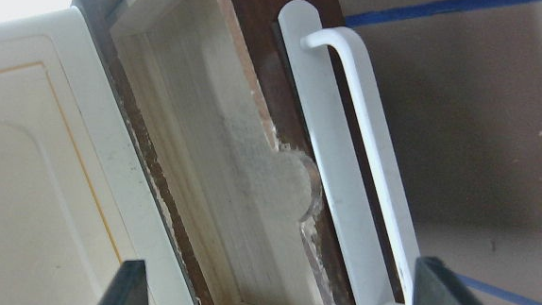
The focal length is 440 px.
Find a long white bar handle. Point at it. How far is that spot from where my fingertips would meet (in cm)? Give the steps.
Where the fingertips would meet: pixel (279, 262), depth ≈ 15.9 cm
Long white bar handle: pixel (308, 41), depth ≈ 22.5 cm
Ahead = object depth - fingertip depth = 22.5 - 15.9 = 6.6 cm
Right of the fingertips ≈ 2.0 cm
Down from the fingertips ≈ -9.7 cm
Total distance = sqrt(ahead^2 + right^2 + down^2) = sqrt(6.6^2 + 2.0^2 + (-9.7)^2) = 11.9 cm
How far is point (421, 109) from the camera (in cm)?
36.4
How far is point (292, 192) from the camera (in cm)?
33.7
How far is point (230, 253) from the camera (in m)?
0.431
